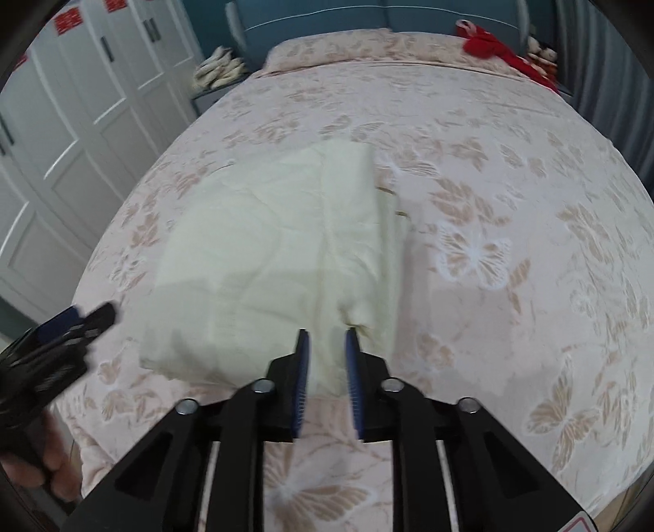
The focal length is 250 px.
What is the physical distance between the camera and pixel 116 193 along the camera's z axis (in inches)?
37.11

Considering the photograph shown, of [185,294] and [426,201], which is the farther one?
[426,201]

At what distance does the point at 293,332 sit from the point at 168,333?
12.3 cm

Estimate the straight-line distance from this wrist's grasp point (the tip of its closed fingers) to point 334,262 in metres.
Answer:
0.07

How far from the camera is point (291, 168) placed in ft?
0.76

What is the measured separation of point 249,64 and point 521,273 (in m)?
1.86

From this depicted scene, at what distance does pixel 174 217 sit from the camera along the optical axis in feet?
1.46

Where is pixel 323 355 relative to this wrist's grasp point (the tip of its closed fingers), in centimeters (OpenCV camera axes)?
(-0.4, 1.6, 3.2)

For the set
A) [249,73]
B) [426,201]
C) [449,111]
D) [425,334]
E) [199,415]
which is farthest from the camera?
[249,73]

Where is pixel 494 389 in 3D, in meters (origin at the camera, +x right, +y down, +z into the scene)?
(0.168, 0.115, 0.199)

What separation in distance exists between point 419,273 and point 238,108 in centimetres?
89.6

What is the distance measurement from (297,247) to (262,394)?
0.13 meters

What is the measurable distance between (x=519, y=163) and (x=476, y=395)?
44.8 centimetres

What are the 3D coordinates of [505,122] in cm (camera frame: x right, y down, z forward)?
(47.1, -40.9, 45.9)

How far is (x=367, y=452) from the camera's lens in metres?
0.20

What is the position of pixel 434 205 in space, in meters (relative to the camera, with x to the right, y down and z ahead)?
(0.154, -0.102, 0.336)

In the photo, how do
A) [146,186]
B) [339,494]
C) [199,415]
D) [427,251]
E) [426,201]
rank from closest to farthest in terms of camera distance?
[199,415], [339,494], [427,251], [426,201], [146,186]

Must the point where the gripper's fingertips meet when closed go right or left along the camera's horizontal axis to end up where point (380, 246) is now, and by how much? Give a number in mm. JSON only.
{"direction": "right", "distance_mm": 42}

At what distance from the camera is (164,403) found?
247mm

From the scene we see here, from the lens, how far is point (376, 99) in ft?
1.91

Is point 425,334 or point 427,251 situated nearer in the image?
point 425,334

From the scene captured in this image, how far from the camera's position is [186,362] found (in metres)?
0.18

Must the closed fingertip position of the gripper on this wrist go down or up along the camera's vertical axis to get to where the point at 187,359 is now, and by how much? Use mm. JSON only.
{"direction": "down", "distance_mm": 34}

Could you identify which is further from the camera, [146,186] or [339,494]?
[146,186]

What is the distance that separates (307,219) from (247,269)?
0.205ft

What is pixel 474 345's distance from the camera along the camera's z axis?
0.748ft

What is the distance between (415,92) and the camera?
590 mm
